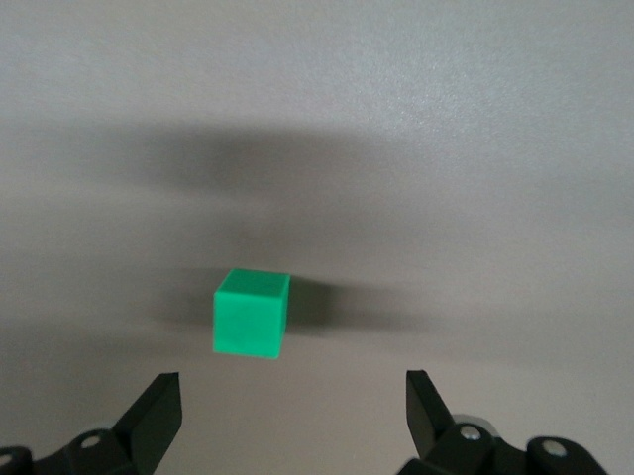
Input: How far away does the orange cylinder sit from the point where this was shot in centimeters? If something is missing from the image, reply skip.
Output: skip
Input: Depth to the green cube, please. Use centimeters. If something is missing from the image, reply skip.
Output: It's 19.6 centimeters away.
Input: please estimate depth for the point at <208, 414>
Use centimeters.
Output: Estimated at 25.8 centimeters.
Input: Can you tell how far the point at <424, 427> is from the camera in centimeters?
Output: That's 12.3 centimeters.
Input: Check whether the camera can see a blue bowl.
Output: no
